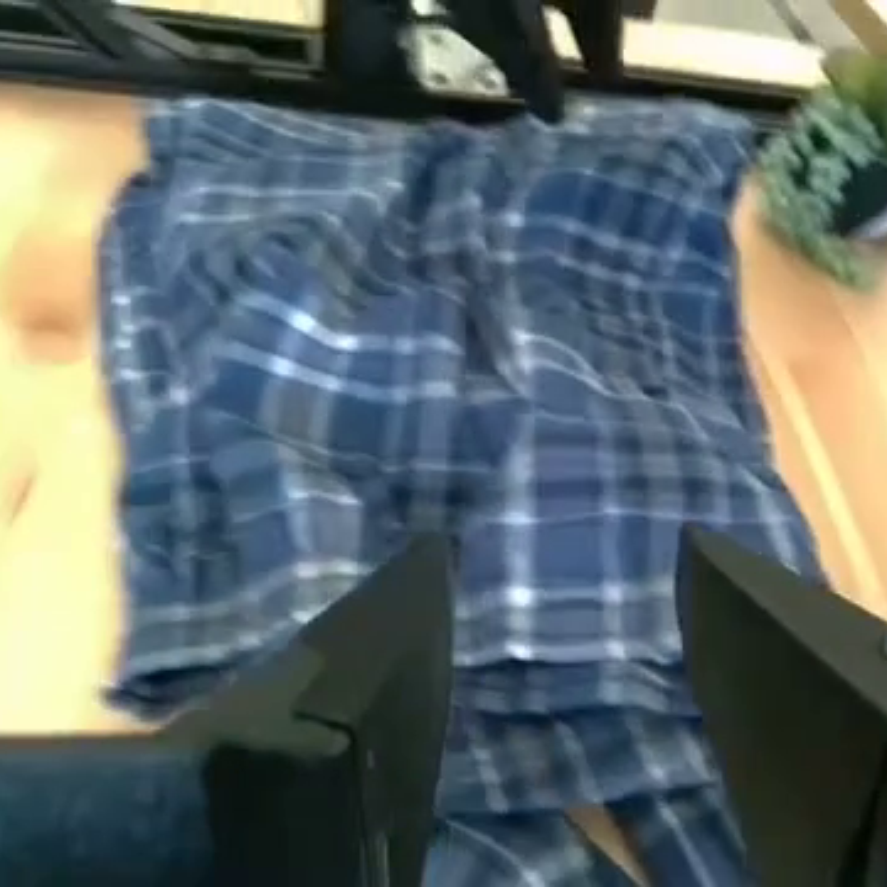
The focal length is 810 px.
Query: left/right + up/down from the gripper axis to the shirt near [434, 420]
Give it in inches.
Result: 1.1 in left / 1.3 in down
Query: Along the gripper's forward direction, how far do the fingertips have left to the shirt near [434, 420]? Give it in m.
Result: 0.166 m
